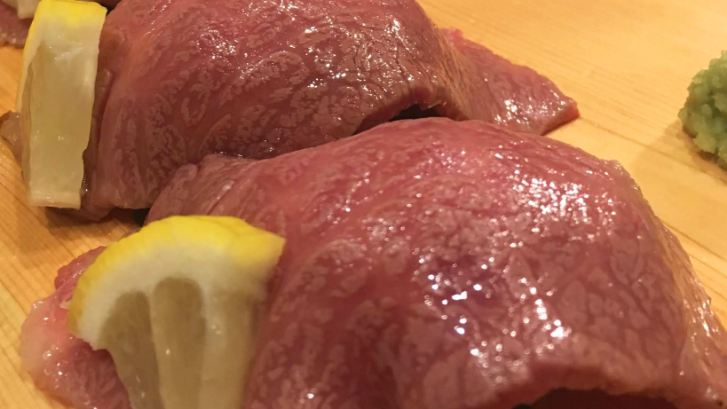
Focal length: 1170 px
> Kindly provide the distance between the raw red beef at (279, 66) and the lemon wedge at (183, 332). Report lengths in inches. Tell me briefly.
Approximately 1.6 inches.
